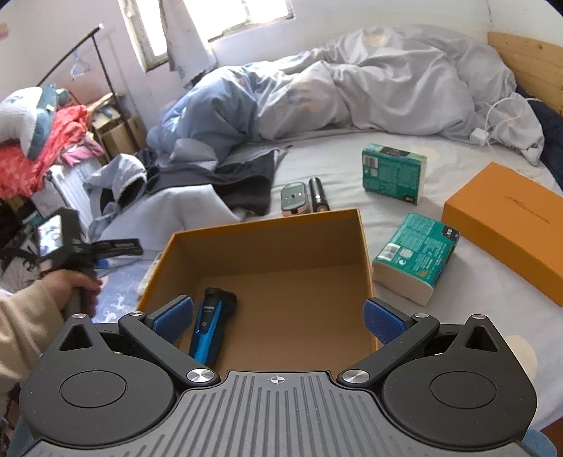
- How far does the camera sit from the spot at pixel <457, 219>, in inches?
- Around 16in.
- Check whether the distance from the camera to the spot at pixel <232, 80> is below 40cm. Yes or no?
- no
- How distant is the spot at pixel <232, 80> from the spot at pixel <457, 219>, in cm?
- They're about 83cm apart.
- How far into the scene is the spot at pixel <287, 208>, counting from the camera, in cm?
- About 54cm.
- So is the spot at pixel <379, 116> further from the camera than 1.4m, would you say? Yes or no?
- no
